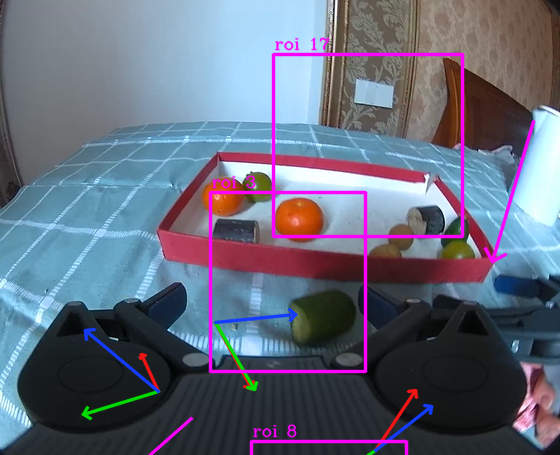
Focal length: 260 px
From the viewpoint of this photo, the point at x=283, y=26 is 715 mm away.
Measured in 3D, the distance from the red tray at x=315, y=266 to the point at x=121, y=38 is 937 mm.
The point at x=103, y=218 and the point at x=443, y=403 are 333 mm apart.
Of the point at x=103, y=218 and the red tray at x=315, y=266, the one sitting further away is the point at x=103, y=218.
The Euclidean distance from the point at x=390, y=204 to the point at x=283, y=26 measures 769 mm.
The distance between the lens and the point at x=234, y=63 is 761 mm.
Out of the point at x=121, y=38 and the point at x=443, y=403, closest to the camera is the point at x=443, y=403.
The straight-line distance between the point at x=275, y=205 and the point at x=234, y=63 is 706 mm.
